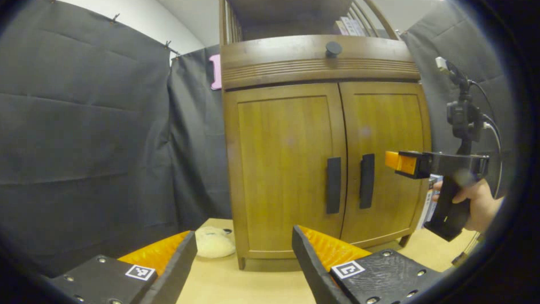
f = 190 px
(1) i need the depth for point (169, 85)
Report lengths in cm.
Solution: About 115.9cm
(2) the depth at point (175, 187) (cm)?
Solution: About 112.7cm
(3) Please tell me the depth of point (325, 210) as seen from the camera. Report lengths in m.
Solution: About 0.371m
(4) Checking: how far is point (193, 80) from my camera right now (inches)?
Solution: About 45.2in
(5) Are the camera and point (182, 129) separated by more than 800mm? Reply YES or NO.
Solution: YES
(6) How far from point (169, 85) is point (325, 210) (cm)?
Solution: About 138.6cm
